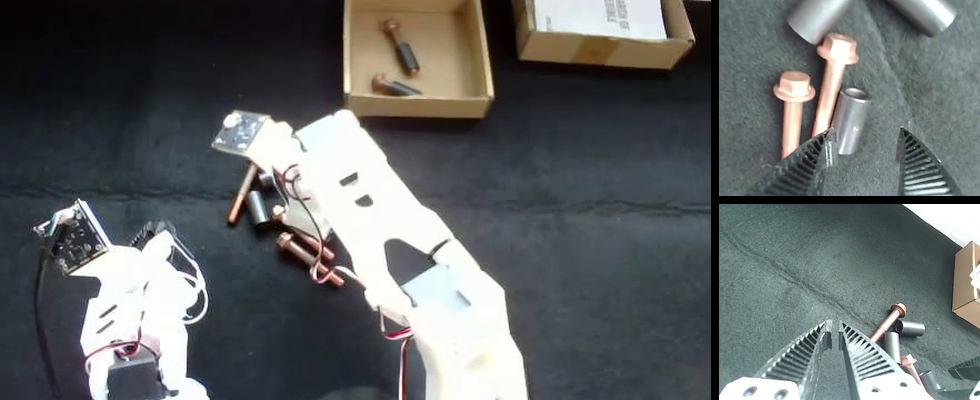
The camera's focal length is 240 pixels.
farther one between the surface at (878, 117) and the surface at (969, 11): The surface at (878, 117)
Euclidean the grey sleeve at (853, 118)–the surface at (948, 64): 6.5 cm
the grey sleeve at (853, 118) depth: 14.5 cm
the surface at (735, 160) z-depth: 15.9 cm
